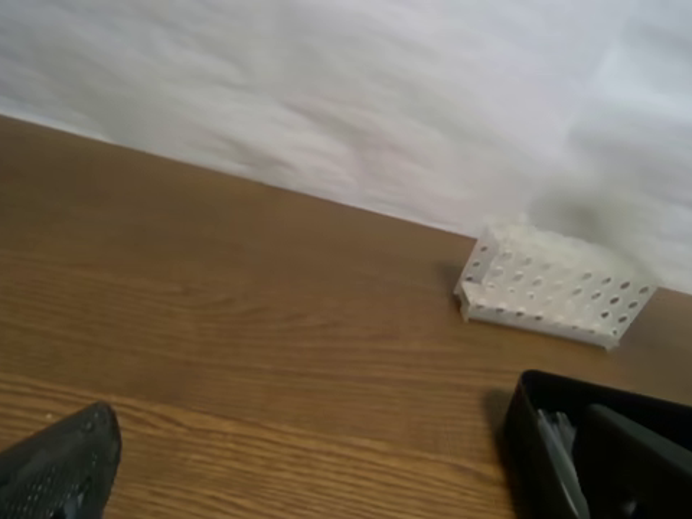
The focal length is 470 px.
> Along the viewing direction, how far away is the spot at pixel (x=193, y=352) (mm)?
338 millimetres
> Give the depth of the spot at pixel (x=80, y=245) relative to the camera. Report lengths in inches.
16.0 inches
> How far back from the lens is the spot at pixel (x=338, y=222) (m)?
0.589 metres
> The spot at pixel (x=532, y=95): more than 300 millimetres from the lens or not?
yes
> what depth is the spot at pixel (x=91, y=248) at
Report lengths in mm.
408 millimetres
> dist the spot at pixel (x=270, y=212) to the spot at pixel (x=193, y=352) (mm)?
256 millimetres
